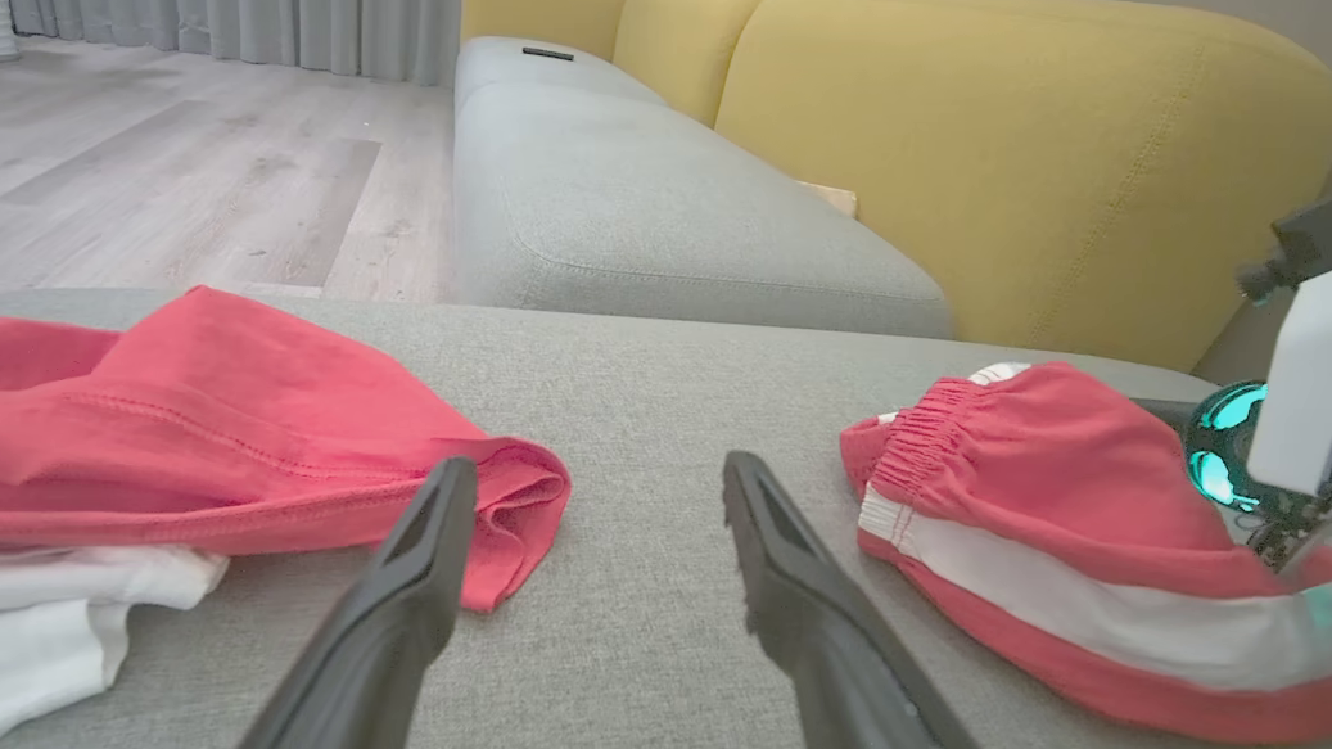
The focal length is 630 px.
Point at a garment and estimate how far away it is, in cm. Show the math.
Position in the image: (1030, 482)
Edges: (1049, 687), (1191, 482)
Span in pixels = sqrt((1191 - 1049)**2 + (687 - 482)**2) = 249 px
Actual span ~ 8.3 cm
Depth = focal length * actual span / span in pixels = 630 * 8.3 / 249 = 21.0 cm
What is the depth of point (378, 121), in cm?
242.6
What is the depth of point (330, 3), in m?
3.03
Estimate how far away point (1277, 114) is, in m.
0.59
